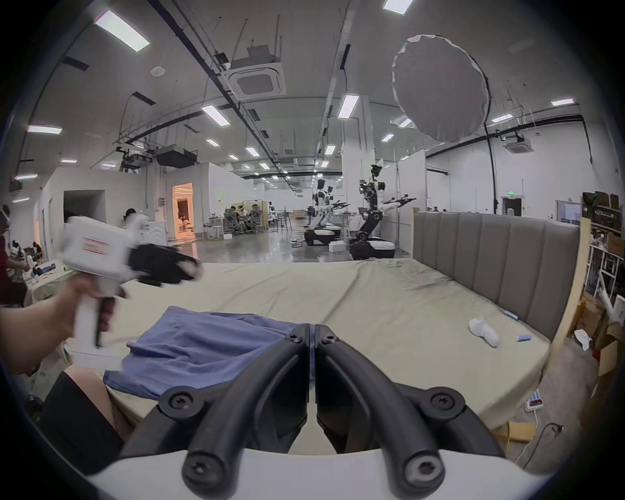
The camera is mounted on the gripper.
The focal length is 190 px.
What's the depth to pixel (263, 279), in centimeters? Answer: 94.8
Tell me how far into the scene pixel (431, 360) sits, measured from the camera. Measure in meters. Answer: 0.340
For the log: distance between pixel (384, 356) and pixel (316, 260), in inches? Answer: 110.3
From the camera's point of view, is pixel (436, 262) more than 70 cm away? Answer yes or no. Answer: yes
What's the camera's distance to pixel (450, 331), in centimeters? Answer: 42.7
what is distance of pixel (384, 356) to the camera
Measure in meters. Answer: 0.387
